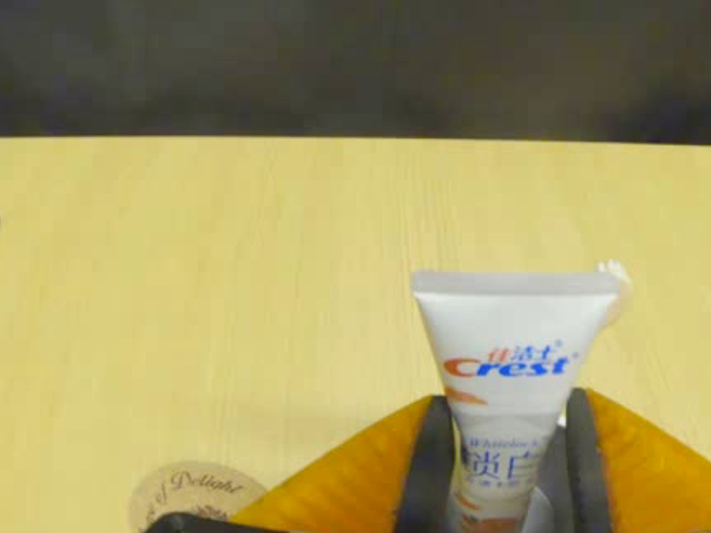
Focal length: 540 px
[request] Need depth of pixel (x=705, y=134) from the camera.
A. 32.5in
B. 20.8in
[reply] B
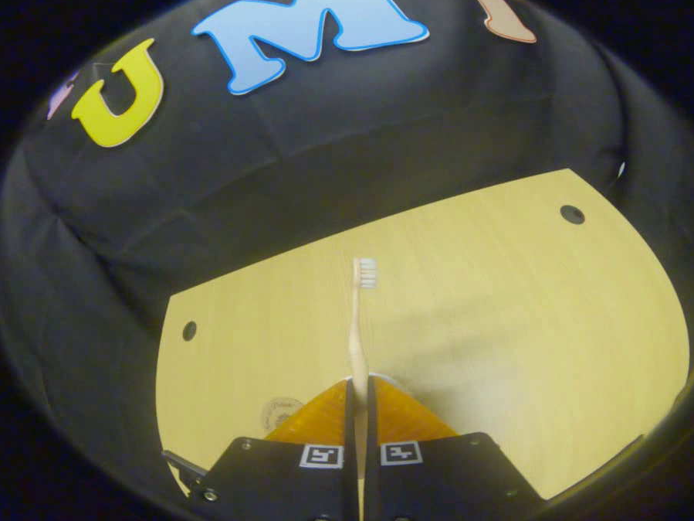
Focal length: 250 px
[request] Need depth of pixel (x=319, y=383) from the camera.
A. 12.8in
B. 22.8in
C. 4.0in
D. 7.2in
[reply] A
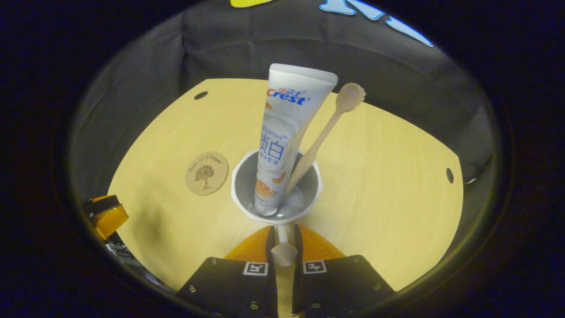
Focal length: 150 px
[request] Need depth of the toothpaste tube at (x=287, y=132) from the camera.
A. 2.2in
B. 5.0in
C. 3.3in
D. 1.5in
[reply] C
